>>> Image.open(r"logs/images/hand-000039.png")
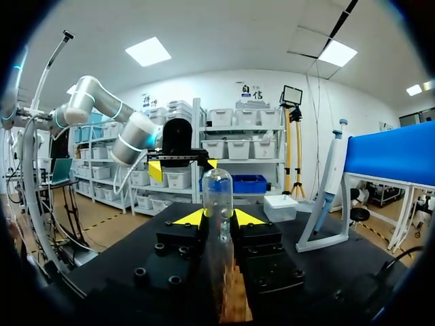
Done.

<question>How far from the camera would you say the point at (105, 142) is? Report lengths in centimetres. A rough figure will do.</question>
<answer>roughly 264 centimeters</answer>
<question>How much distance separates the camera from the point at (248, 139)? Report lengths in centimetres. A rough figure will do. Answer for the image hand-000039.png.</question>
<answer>roughly 178 centimeters</answer>
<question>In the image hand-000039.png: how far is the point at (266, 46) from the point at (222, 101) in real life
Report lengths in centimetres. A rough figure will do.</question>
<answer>roughly 122 centimeters</answer>
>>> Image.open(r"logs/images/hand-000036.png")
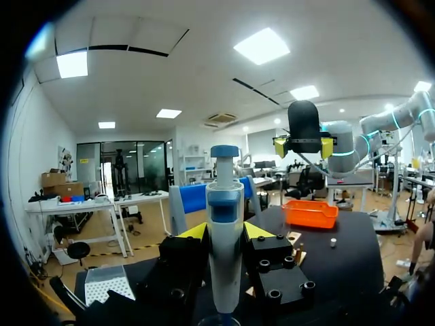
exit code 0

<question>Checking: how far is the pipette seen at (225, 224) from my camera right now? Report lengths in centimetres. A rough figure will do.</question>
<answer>roughly 9 centimeters</answer>
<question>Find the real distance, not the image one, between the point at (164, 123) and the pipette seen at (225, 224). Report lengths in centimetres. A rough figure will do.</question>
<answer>roughly 498 centimeters</answer>
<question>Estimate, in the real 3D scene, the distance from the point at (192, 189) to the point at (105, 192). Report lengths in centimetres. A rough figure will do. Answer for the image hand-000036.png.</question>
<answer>roughly 579 centimeters</answer>
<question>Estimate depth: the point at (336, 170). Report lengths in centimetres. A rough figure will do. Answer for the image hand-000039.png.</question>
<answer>roughly 19 centimeters</answer>
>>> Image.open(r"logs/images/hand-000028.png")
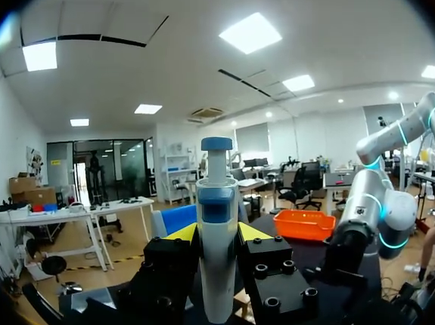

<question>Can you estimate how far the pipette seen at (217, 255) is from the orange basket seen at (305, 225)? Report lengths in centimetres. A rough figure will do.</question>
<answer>roughly 66 centimeters</answer>
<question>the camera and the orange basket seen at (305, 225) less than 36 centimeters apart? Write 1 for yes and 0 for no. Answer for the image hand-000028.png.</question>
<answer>0</answer>
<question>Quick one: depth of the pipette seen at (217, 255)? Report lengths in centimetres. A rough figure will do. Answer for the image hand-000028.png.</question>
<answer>roughly 8 centimeters</answer>
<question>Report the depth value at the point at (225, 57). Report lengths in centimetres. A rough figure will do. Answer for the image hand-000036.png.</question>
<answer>roughly 163 centimeters</answer>
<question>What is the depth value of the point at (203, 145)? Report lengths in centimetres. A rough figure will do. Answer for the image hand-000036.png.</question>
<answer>roughly 545 centimeters</answer>
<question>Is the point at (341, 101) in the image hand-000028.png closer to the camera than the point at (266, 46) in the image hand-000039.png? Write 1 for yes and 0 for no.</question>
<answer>0</answer>
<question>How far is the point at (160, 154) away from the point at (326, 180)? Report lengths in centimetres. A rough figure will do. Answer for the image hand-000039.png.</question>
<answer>roughly 37 centimeters</answer>
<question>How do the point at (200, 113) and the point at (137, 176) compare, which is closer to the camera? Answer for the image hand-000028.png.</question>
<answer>the point at (200, 113)</answer>
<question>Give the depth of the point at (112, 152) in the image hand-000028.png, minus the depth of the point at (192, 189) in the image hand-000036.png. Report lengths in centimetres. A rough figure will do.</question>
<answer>451 centimeters</answer>
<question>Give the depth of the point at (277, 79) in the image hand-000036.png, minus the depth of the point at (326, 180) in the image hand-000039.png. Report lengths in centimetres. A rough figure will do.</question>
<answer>198 centimeters</answer>
